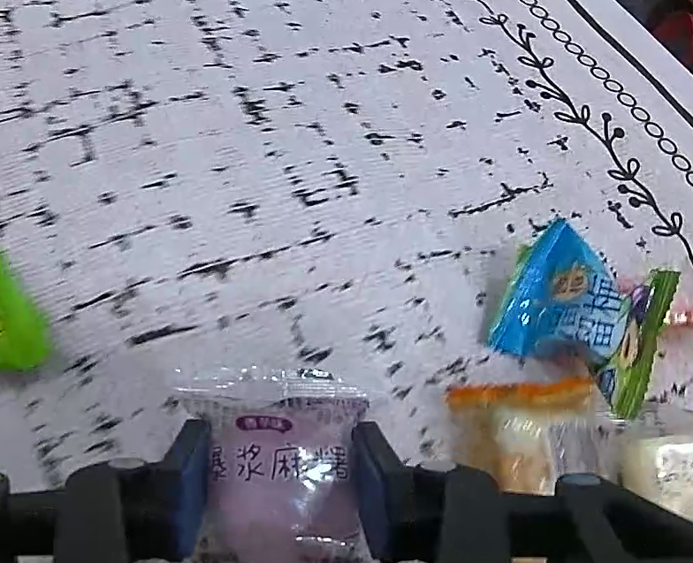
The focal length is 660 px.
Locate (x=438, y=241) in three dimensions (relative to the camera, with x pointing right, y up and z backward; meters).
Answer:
(0.033, 0.014, -0.230)

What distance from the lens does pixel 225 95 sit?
0.252 meters

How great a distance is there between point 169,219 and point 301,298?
0.173 ft

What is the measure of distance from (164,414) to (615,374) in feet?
0.440

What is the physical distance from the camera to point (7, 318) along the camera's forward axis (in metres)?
0.166

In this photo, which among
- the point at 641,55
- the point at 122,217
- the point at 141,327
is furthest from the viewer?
the point at 641,55

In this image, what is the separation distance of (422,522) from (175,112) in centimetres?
19.3

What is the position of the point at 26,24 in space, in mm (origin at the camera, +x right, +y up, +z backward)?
(-145, 120, -259)

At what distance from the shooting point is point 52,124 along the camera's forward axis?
230mm

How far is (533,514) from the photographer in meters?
0.093

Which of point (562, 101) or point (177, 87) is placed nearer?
point (177, 87)

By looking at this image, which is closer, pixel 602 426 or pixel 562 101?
pixel 602 426

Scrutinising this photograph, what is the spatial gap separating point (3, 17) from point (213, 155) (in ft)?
0.456

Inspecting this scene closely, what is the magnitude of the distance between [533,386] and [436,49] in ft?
0.591

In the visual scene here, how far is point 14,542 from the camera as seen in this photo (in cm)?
8.2

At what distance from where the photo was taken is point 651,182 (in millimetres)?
264

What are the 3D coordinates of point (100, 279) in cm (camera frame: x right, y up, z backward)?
(-7.8, 0.1, -19.7)

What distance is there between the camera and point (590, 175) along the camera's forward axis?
0.265 meters

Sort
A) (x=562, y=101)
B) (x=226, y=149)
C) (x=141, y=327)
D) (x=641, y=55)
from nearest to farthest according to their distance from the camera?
(x=141, y=327) < (x=226, y=149) < (x=562, y=101) < (x=641, y=55)

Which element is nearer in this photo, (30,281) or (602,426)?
(602,426)

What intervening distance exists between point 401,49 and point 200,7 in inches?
3.80

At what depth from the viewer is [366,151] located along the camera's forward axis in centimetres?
24.9

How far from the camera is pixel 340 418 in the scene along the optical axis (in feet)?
0.458
